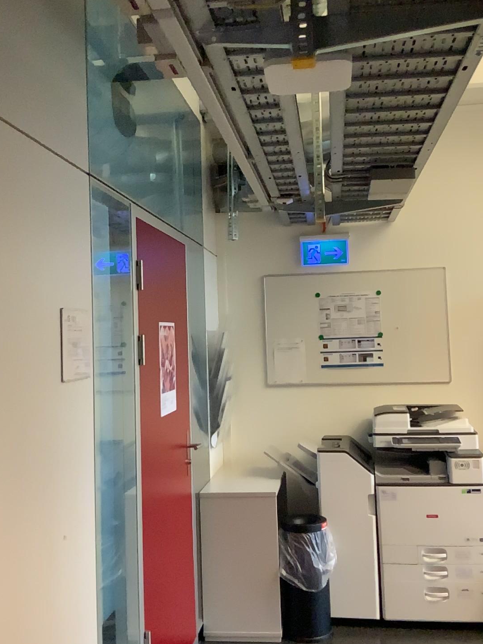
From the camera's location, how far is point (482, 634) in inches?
150

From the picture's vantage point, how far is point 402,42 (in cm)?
173

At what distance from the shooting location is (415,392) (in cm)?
466

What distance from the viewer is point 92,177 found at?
8.34 ft

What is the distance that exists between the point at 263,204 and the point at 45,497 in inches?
97.4

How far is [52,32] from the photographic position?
2.10 metres

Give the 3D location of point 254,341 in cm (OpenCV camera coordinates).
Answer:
(8, 13, 480)

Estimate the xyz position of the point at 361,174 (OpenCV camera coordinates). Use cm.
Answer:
(59, -72, 345)

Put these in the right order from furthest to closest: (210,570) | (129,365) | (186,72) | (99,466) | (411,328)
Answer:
(411,328)
(210,570)
(129,365)
(99,466)
(186,72)

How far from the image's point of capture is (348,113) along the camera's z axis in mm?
2391

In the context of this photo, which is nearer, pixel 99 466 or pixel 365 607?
pixel 99 466

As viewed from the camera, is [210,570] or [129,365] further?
[210,570]

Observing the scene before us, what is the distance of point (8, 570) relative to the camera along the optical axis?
67.2 inches

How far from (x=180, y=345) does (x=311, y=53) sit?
210cm

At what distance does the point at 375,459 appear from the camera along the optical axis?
4.14 metres

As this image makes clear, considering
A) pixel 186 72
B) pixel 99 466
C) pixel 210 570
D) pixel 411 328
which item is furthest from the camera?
pixel 411 328

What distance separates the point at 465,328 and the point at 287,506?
5.44ft

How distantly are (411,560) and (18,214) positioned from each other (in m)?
3.06

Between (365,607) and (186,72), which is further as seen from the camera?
(365,607)

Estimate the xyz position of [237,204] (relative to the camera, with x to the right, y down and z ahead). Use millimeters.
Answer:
(-29, -788, 4754)

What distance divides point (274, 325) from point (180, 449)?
4.98 ft

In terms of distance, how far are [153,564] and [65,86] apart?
6.33 ft

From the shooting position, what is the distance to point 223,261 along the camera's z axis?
4.82 metres
